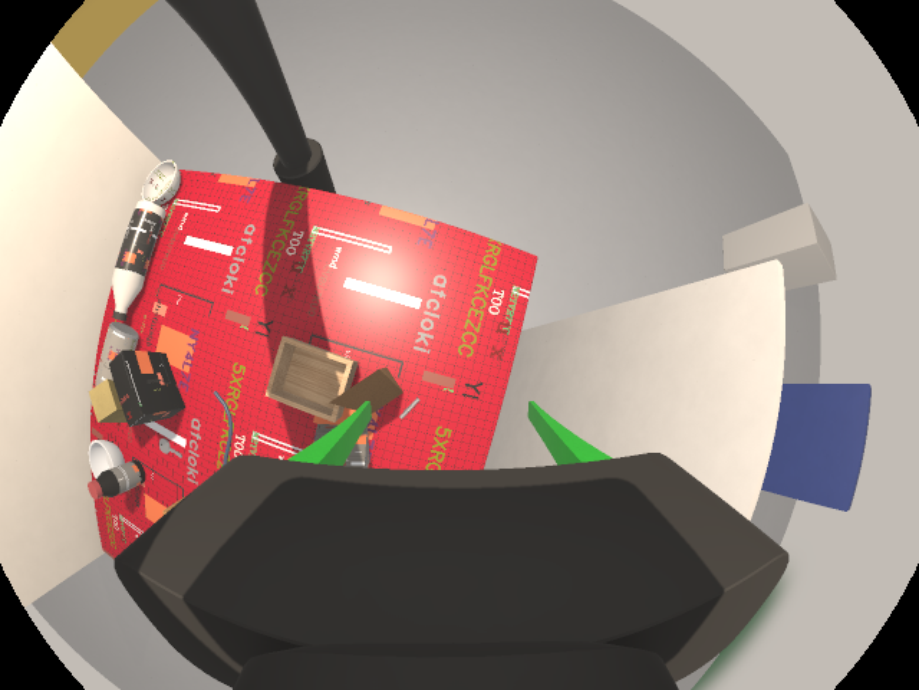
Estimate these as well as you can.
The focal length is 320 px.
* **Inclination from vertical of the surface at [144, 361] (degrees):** 0°
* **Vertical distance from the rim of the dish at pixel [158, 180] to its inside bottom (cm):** 3.3cm
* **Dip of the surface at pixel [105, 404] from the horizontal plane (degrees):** 20°
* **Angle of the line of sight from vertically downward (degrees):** 11°
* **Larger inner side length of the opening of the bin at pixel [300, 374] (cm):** 9.0cm
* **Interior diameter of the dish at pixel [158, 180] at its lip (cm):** 8.7cm
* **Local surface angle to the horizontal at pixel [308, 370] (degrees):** 0°
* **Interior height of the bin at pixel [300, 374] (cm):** 4.7cm
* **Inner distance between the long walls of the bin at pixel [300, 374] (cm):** 7.0cm
